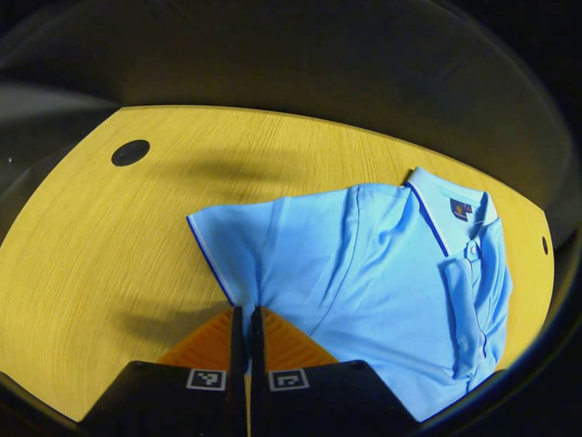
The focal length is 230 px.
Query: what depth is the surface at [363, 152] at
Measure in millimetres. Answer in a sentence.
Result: The camera is separated from the surface at [363, 152] by 263 mm.
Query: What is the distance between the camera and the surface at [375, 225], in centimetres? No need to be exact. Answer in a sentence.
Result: From the viewpoint of this photo, the surface at [375, 225] is 19 cm away.
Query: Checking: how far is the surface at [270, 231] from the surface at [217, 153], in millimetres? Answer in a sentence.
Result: The segment joining the surface at [270, 231] and the surface at [217, 153] has a length of 123 mm.
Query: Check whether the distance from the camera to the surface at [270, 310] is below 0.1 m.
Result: No
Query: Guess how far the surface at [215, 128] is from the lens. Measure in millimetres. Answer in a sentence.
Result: Relative to the camera, the surface at [215, 128] sits at a depth of 250 mm.
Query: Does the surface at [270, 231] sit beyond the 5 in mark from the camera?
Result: Yes
